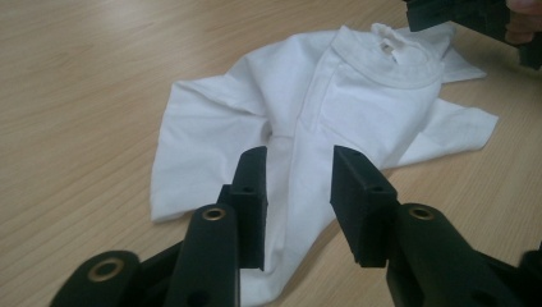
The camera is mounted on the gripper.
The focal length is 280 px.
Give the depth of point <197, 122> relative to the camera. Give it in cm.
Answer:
About 23.4 centimetres.
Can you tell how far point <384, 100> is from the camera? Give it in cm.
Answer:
Looks like 22.8 centimetres.
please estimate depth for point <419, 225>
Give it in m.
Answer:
Point <419, 225> sits about 0.064 metres away.
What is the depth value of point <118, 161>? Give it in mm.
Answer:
The camera is 205 millimetres from point <118, 161>.
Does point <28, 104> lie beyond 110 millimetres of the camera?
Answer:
yes
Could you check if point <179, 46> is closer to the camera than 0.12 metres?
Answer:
no
